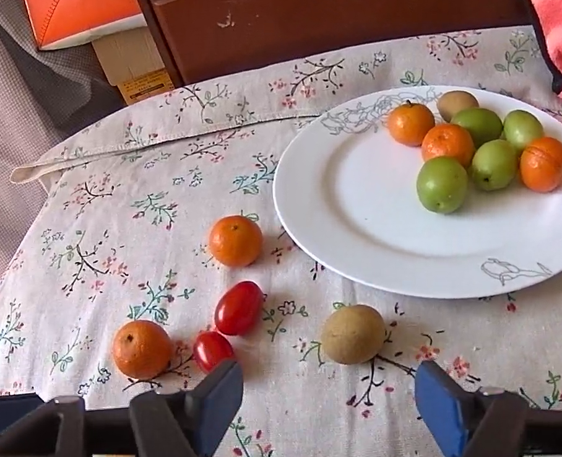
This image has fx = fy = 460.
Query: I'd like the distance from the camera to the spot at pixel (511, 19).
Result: Close to 32.2 centimeters.
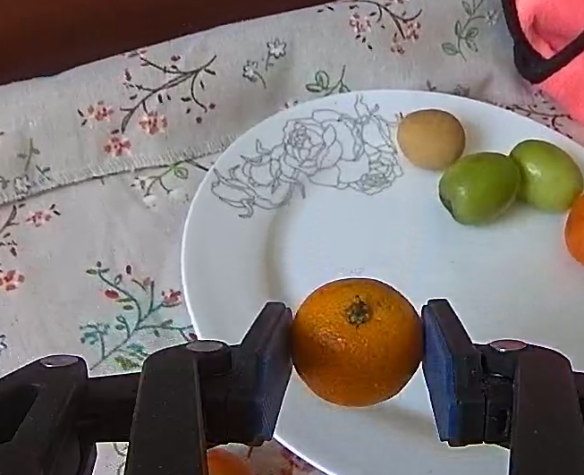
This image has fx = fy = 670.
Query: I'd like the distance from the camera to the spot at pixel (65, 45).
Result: Close to 27.7 centimeters.
